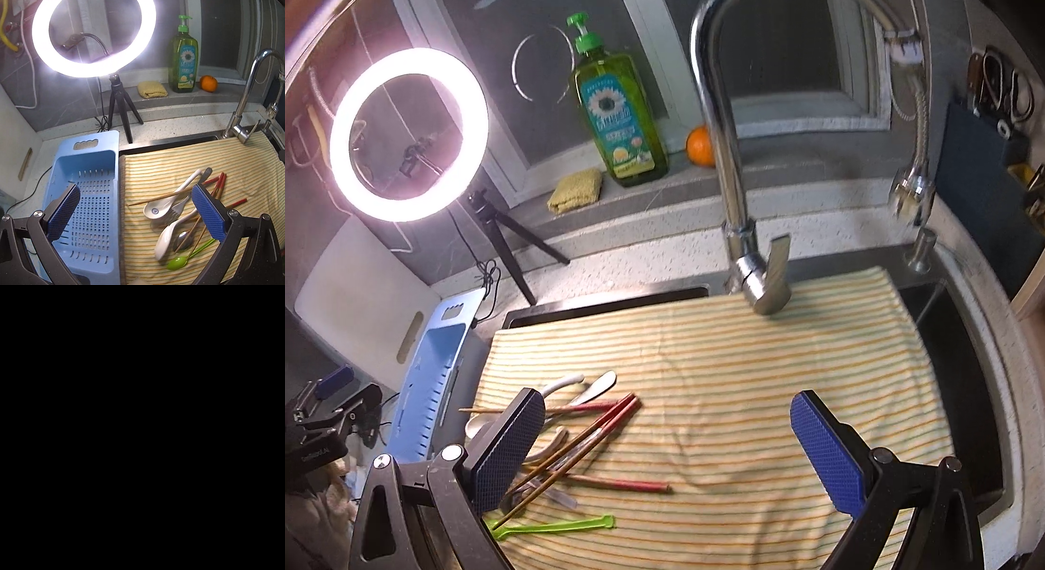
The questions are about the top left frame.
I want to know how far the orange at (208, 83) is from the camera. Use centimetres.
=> 42.9 cm
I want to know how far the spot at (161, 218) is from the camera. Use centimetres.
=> 23.9 cm
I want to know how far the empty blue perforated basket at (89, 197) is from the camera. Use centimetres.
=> 30.4 cm
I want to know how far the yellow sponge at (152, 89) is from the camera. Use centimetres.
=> 42.7 cm
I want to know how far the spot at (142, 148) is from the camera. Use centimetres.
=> 40.8 cm
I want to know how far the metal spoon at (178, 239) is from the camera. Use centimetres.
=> 20.7 cm
